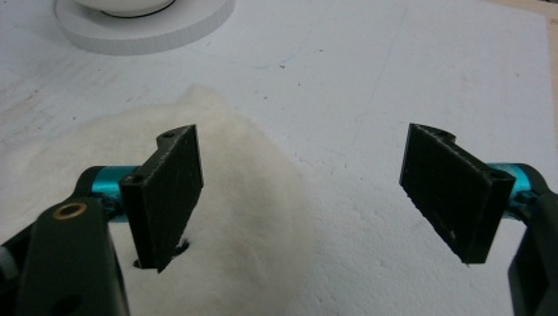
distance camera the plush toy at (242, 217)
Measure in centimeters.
15.8 cm
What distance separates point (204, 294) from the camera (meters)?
0.129 m
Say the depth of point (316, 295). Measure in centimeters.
13.4 cm
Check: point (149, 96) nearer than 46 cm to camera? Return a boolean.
true
